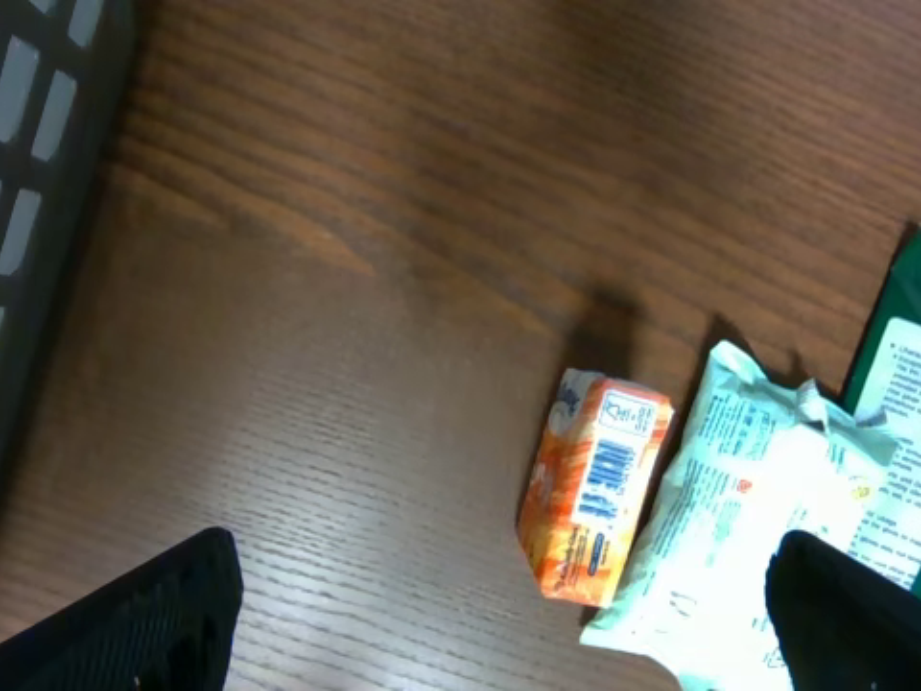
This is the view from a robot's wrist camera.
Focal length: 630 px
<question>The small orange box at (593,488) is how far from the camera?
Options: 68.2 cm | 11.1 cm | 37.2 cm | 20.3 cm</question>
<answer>20.3 cm</answer>
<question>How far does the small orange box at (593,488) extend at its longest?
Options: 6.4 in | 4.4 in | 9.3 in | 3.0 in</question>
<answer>3.0 in</answer>
